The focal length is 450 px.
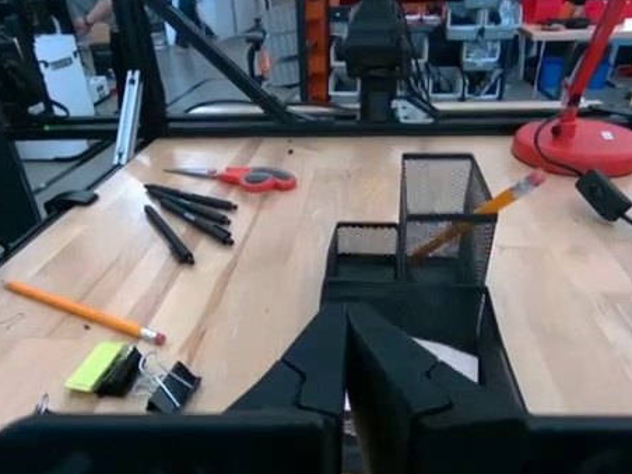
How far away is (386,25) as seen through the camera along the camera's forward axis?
24.05 inches

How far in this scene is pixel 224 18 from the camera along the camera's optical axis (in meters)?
4.842

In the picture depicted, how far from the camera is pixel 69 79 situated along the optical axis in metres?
2.669

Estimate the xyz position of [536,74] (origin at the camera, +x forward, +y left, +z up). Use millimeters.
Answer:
(3135, -1501, 1109)

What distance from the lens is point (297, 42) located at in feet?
8.073

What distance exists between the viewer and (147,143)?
72.2 centimetres

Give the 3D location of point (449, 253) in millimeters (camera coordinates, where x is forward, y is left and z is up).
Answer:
(291, -85, -11)

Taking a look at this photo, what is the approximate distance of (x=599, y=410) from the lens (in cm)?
27.0

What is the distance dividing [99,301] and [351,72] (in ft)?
1.568

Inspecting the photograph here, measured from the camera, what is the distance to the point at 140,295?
37.8 centimetres

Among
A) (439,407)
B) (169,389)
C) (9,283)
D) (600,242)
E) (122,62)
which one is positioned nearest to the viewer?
(439,407)

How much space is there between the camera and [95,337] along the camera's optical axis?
33.5 cm

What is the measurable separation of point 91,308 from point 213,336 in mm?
112

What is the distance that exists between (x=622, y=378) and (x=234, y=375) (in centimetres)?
25.0

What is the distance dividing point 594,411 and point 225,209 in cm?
38.2

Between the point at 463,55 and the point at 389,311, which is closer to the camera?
the point at 389,311

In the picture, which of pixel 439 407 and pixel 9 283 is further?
pixel 9 283

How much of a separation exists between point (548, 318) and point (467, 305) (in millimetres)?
91

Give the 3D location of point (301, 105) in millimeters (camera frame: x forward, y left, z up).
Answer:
(858, 29, 250)

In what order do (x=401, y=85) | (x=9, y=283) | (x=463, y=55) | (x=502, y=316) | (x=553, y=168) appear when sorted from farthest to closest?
(x=463, y=55), (x=401, y=85), (x=553, y=168), (x=9, y=283), (x=502, y=316)

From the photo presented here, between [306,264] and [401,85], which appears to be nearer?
[306,264]

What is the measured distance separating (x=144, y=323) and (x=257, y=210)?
199 mm

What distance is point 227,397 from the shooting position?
28.5 cm
